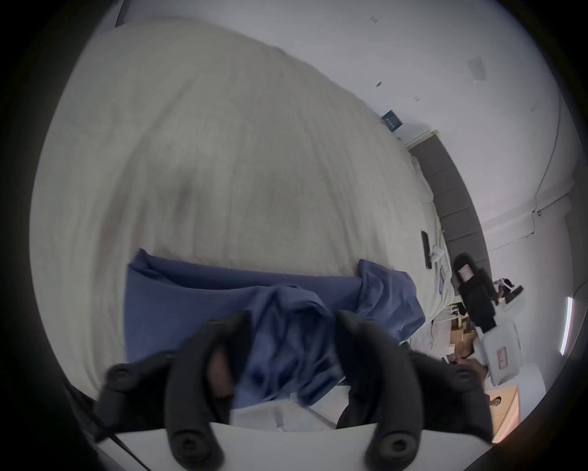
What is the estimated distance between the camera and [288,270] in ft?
0.671

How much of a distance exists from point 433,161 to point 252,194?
1360 millimetres

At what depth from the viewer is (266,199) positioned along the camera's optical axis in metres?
0.213

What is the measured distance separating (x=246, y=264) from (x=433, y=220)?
1.070 m

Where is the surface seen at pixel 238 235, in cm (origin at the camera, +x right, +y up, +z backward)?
(-6.0, 0.1, -18.0)

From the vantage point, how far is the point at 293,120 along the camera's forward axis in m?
0.297

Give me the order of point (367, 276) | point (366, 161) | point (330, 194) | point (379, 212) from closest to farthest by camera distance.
1. point (367, 276)
2. point (330, 194)
3. point (379, 212)
4. point (366, 161)

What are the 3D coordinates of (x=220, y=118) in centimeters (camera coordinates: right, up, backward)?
(-10.7, 17.1, -20.2)

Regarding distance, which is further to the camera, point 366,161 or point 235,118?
point 366,161

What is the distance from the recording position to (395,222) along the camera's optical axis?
0.442m

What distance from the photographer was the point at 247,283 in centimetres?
16.2

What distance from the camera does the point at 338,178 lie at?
32.1 cm

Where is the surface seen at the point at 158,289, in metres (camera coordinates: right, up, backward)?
(-0.115, -0.045, -0.114)

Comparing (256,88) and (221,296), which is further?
(256,88)

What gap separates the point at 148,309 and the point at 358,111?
3.064 feet

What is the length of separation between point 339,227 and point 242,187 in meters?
0.165

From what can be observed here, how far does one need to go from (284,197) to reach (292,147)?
103 millimetres

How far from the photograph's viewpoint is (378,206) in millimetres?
397

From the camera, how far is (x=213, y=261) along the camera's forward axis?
0.159 meters

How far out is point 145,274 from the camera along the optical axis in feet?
0.371

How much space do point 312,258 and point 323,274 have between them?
0.029 meters

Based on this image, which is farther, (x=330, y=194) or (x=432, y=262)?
(x=432, y=262)

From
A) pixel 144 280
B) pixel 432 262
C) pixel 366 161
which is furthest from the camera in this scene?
pixel 432 262
